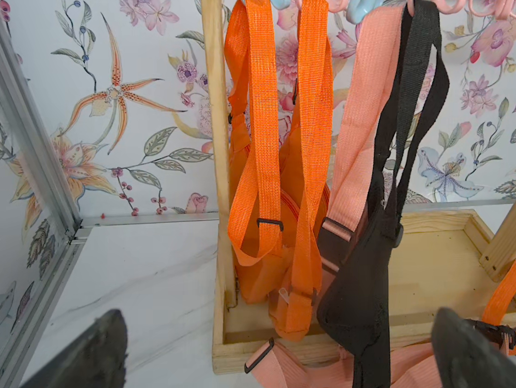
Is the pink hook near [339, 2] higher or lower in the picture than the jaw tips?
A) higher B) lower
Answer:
A) higher
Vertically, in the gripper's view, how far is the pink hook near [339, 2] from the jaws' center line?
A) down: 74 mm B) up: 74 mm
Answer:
B) up: 74 mm
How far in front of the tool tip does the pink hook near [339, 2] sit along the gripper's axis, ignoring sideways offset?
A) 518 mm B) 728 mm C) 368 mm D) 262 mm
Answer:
D) 262 mm
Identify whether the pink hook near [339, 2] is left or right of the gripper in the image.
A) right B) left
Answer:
A) right
